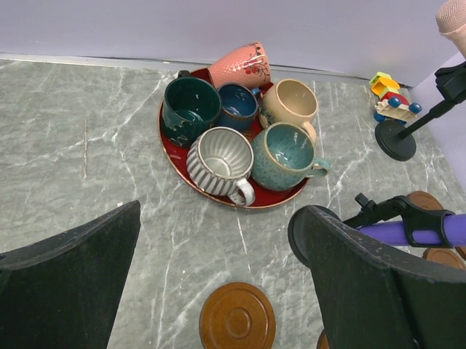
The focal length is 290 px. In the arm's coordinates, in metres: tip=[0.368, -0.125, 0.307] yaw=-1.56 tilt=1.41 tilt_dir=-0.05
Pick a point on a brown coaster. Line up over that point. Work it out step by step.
Brown coaster: pixel (237, 319)
Where the gripper would land: (160, 287)
Offset right in the picture ≈ 0.108 m
Offset up in the picture ≈ -0.037 m
Picture right, in the arm's axes = (cos(yaw), sin(yaw)) = (cos(-1.56), sin(-1.56)) = (0.011, -1.000)
Picture up, in the arm's axes = (-sin(yaw), cos(yaw)) = (1.000, 0.011)
Move = offset right × picture right + offset up × picture up = 0.108 × (0.011, -1.000) + (-0.037) × (1.000, 0.011) = (-0.036, -0.108) m
New position = tip + move = (0.368, -0.125) + (-0.036, -0.108) = (0.332, -0.233) m
Length of the move = √((-0.036)² + (-0.108)²) = 0.114 m
Lined up already (within 0.02 m)? 0.114 ≥ 0.02, so no
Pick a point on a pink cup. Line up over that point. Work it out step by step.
Pink cup: pixel (245, 67)
Where the gripper would land: (160, 287)
Offset right in the picture ≈ 0.089 m
Offset up in the picture ≈ 0.361 m
Picture right, in the arm's axes = (cos(yaw), sin(yaw)) = (cos(-1.56), sin(-1.56)) = (0.011, -1.000)
Picture up, in the arm's axes = (-sin(yaw), cos(yaw)) = (1.000, 0.011)
Move = offset right × picture right + offset up × picture up = 0.089 × (0.011, -1.000) + 0.361 × (1.000, 0.011) = (0.362, -0.085) m
New position = tip + move = (0.368, -0.125) + (0.362, -0.085) = (0.730, -0.210) m
Length of the move = √(0.362² + (-0.085)²) = 0.372 m
Lined up already (within 0.02 m)? 0.372 ≥ 0.02, so no
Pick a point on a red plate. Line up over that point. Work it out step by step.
Red plate: pixel (267, 199)
Where the gripper would land: (160, 287)
Offset right in the picture ≈ 0.158 m
Offset up in the picture ≈ 0.148 m
Picture right, in the arm's axes = (cos(yaw), sin(yaw)) = (cos(-1.56), sin(-1.56)) = (0.011, -1.000)
Picture up, in the arm's axes = (-sin(yaw), cos(yaw)) = (1.000, 0.011)
Move = offset right × picture right + offset up × picture up = 0.158 × (0.011, -1.000) + 0.148 × (1.000, 0.011) = (0.150, -0.156) m
New position = tip + move = (0.368, -0.125) + (0.150, -0.156) = (0.518, -0.281) m
Length of the move = √(0.150² + (-0.156)²) = 0.216 m
Lined up already (within 0.02 m)? 0.216 ≥ 0.02, so no
